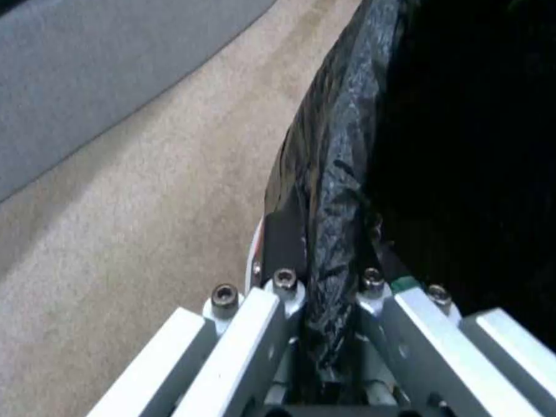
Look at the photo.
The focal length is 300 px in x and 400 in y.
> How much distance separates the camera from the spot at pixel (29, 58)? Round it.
0.38 meters.
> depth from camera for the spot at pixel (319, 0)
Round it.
0.76 meters.
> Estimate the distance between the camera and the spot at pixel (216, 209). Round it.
0.47 meters.
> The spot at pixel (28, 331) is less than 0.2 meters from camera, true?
No.
